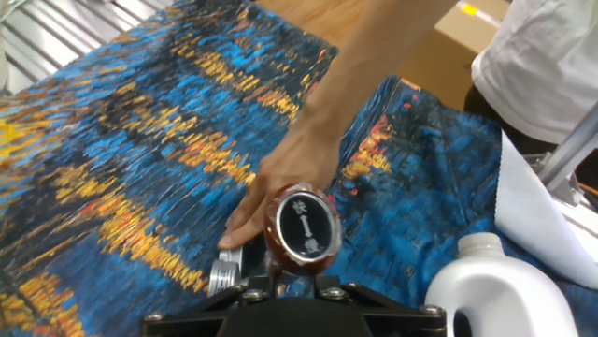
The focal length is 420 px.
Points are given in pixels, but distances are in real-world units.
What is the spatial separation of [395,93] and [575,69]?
0.240 meters

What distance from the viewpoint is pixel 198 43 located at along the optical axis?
69.4cm

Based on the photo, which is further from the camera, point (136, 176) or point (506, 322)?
point (136, 176)

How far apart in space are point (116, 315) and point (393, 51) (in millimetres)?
375

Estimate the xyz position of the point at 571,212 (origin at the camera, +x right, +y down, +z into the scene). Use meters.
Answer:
(0.355, 0.064, 0.559)

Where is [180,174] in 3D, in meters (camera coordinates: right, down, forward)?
(-0.154, 0.013, 0.537)

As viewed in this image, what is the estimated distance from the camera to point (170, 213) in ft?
1.648

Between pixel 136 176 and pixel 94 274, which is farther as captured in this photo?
pixel 136 176

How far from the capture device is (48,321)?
417 millimetres

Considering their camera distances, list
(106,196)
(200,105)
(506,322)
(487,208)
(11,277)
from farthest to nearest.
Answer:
(200,105), (487,208), (106,196), (11,277), (506,322)

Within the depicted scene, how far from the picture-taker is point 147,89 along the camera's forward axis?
24.46 inches

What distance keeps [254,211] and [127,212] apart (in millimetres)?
160

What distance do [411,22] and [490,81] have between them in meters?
0.364

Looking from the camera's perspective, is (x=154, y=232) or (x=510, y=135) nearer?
(x=154, y=232)

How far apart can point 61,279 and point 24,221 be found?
3.57 inches

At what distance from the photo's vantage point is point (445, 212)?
531 mm

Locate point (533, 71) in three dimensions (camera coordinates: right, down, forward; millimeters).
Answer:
(334, -134, 614)

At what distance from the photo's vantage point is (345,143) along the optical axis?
1.947ft

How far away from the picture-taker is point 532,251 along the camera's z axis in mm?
508

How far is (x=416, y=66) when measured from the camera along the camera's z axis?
1.535m

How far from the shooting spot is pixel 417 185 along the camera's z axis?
557mm

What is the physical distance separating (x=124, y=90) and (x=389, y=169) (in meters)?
0.395

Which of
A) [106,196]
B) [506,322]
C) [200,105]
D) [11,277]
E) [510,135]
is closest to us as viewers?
[506,322]
